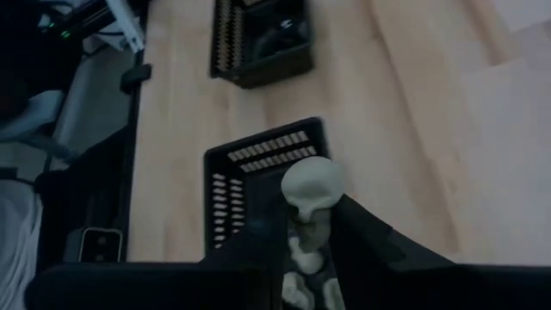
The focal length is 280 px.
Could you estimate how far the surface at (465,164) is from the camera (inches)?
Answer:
8.6 inches.
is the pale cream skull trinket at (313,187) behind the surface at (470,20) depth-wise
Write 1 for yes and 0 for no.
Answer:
0
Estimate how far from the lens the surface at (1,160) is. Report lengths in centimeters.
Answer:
152.4 centimeters.
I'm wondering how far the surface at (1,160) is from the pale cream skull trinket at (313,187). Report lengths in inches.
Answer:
82.3 inches.
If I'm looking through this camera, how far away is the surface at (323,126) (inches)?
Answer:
8.6 inches.
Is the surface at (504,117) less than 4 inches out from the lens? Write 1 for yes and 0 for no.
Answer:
0
